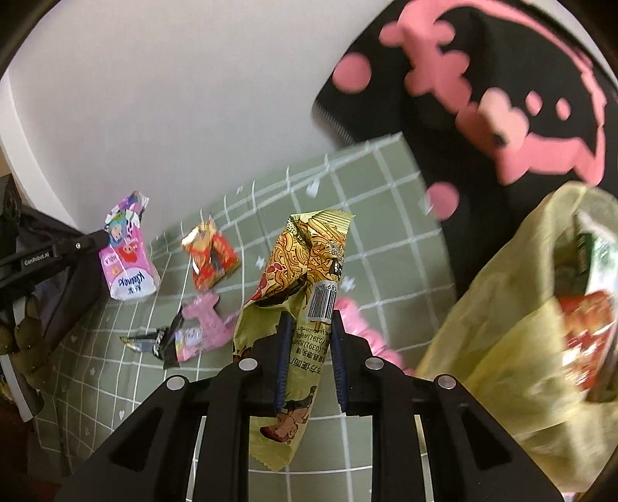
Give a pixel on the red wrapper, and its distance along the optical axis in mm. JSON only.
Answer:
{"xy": [211, 258], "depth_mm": 278}

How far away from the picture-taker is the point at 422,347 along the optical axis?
0.19m

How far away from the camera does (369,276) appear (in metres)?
0.22

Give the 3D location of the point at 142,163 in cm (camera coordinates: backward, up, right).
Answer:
(-25.8, 13.7, -23.7)

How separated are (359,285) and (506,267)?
139mm

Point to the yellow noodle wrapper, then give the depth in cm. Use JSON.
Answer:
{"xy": [309, 277], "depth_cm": 11.9}

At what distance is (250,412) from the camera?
0.07m

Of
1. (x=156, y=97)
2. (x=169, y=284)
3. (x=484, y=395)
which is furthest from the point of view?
(x=169, y=284)

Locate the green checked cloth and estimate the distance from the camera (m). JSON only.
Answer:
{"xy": [366, 216], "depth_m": 0.209}

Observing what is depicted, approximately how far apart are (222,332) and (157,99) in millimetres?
283

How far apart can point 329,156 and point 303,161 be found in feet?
0.11

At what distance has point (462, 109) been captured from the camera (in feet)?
0.47

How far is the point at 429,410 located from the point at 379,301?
16.4cm

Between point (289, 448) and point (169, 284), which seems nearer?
point (289, 448)

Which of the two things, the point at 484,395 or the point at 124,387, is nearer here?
the point at 484,395

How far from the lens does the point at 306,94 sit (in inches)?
8.71

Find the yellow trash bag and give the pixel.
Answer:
(521, 328)

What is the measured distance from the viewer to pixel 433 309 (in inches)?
7.87

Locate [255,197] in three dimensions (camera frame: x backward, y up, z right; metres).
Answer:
(-0.279, 0.076, -0.066)

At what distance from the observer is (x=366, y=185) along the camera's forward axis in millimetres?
201

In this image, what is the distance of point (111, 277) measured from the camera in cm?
18.5
